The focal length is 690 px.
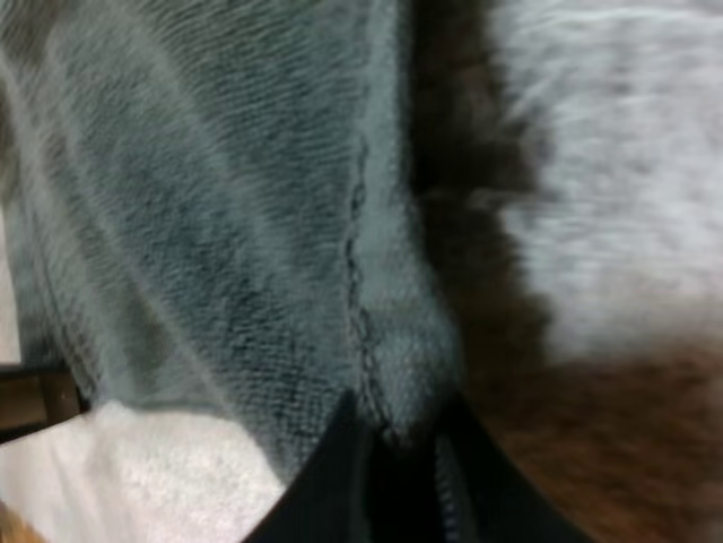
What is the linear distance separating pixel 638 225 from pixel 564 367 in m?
0.023

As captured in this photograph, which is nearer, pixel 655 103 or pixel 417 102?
pixel 655 103

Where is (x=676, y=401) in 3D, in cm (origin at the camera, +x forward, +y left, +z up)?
(8.5, -3.8, -1.5)

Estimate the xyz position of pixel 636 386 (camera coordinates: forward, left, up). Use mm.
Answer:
(89, -34, -13)

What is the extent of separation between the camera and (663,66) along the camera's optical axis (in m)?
0.080

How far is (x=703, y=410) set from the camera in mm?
83

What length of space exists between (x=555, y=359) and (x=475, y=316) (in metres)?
0.013

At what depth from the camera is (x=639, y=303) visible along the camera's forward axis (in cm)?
8.6

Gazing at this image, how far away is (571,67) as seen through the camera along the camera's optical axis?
88 mm

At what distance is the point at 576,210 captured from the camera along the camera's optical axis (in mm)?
91

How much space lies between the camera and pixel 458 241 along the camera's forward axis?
10.2cm

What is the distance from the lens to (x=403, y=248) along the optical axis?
0.330 ft

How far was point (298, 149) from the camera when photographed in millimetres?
122

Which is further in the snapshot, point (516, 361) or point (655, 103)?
point (516, 361)
